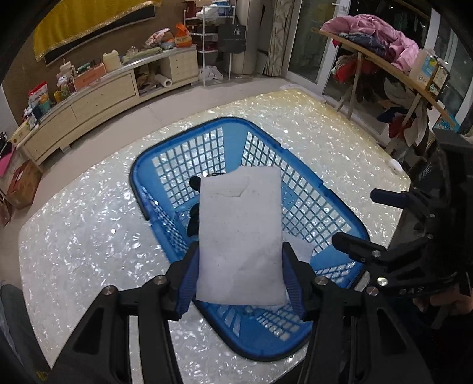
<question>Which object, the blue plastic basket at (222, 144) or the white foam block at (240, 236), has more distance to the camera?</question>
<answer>Comparing the blue plastic basket at (222, 144) with the white foam block at (240, 236), the object at greater depth is the blue plastic basket.</answer>
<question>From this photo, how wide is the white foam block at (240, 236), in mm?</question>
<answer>For the white foam block at (240, 236), the width is 49 millimetres.</answer>
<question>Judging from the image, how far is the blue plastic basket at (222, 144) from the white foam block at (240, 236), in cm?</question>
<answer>The real-world distance between the blue plastic basket at (222, 144) and the white foam block at (240, 236) is approximately 19.4 centimetres.</answer>
